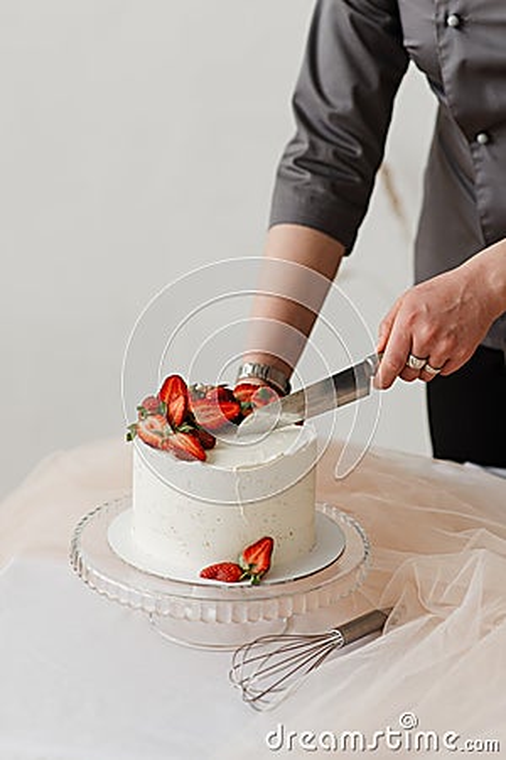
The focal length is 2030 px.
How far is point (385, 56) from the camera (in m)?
2.517
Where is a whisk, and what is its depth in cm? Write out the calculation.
Location: (292, 659)
Edges: (235, 684), (390, 610)
Span in pixels = sqrt((390 - 235)^2 + (684 - 610)^2) = 172 px
True span ≈ 16.2 cm
Distance from the camera = focal length * true span / span in pixels = 2030 * 16.2 / 172 = 191.2 cm
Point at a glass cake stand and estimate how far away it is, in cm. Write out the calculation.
Location: (213, 600)
Edges: (75, 570), (355, 590)
Span in pixels = sqrt((355 - 75)^2 + (590 - 570)^2) = 281 px
True span ≈ 26.9 cm
Distance from the camera = focal length * true span / span in pixels = 2030 * 26.9 / 281 = 194.3 cm
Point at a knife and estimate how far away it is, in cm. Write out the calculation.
Location: (314, 399)
Edges: (238, 431), (376, 370)
Span in pixels = sqrt((376 - 238)^2 + (431 - 370)^2) = 151 px
True span ≈ 15.1 cm
Distance from the camera = focal length * true span / span in pixels = 2030 * 15.1 / 151 = 203.0 cm
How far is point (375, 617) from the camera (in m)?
1.926
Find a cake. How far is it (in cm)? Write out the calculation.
Location: (218, 480)
Edges: (130, 429), (314, 534)
Span in pixels = sqrt((314 - 130)^2 + (534 - 429)^2) = 212 px
True span ≈ 20.8 cm
Distance from the camera = focal length * true span / span in pixels = 2030 * 20.8 / 212 = 199.2 cm
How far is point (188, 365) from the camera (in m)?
2.051
